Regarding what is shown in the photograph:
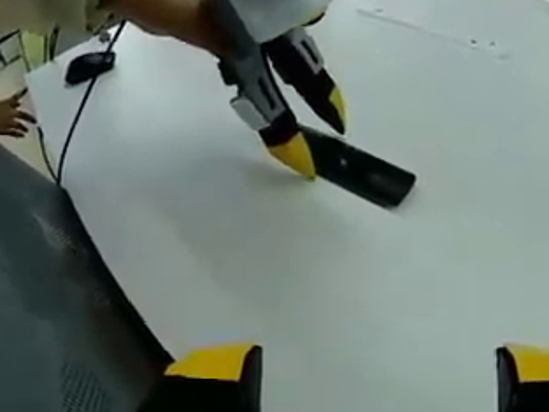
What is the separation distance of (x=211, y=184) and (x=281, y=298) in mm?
136

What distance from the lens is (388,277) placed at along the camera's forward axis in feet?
0.824

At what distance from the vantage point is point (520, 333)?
0.652 feet

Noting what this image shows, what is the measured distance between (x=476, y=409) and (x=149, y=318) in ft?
0.755

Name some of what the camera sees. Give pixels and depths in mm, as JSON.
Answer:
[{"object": "remote", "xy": [369, 176], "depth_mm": 302}]

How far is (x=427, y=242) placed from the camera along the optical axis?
264mm

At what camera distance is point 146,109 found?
45.7cm

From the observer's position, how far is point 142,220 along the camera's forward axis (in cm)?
32.7

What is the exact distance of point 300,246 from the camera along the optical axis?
0.926 feet

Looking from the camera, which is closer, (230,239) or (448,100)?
(230,239)

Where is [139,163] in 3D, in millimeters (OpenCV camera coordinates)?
(-150, -42, 382)

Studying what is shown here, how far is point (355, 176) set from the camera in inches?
12.10

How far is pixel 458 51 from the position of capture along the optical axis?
47.1 cm

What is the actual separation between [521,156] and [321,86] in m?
0.214

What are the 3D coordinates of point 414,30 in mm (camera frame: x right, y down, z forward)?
(221, -296, 533)

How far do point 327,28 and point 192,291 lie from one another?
0.486 m

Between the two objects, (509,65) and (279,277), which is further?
(509,65)

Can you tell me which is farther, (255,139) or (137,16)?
(255,139)
